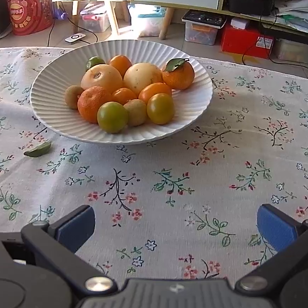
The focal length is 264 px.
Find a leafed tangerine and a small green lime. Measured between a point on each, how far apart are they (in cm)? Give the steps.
Leafed tangerine: pixel (178, 74), depth ≈ 28.7 cm
Small green lime: pixel (94, 61), depth ≈ 31.3 cm
Difference across the image ≈ 11.0 cm
Depth difference = 31.3 − 28.7 = 2.6 cm
Distance = √(difference across the image² + depth difference²) = √(11.0² + 2.6²) = 11.3 cm
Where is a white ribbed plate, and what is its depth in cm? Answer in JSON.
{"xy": [54, 104], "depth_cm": 26.8}
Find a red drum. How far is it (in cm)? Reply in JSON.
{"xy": [26, 9], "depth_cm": 105.9}
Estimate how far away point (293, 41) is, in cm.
103.9
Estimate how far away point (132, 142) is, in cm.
22.1
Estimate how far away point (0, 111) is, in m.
0.29
